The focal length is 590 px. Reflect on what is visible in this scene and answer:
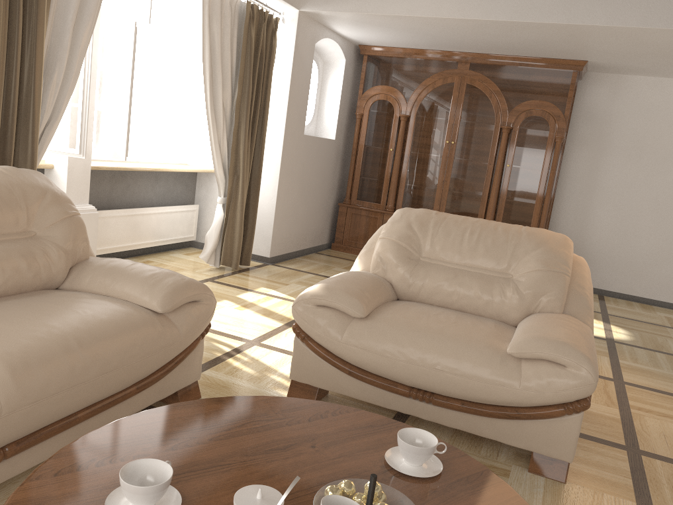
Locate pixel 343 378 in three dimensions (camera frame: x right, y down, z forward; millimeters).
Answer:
(30, 563, 2626)

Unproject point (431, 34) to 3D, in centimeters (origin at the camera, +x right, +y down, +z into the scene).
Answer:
(87, -201, 540)

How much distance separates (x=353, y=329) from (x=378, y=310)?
185mm

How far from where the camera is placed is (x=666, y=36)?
434 cm

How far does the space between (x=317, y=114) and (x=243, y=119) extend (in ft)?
6.08

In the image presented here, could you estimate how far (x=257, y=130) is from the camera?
16.9 ft

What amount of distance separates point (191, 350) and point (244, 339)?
3.25ft

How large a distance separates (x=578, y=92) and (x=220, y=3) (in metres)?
3.90

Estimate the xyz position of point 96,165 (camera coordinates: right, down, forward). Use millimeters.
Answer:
(-1749, -636, 4272)

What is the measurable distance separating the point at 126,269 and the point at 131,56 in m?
2.09

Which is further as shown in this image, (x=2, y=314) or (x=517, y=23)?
(x=517, y=23)

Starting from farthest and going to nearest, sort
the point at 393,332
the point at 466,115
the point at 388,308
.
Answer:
the point at 466,115
the point at 388,308
the point at 393,332

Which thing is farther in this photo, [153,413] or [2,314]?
[2,314]

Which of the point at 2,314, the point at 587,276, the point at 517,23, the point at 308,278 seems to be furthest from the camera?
the point at 308,278

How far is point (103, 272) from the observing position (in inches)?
94.3

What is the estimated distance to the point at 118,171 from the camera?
4772mm

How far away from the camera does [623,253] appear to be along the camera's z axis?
6225mm

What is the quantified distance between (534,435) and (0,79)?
2.94 metres

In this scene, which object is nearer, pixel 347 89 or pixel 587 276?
pixel 587 276

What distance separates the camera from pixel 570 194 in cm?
636

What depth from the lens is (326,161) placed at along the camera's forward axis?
6.37 metres

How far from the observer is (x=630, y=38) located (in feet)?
14.9

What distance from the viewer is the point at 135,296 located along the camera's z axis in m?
2.29
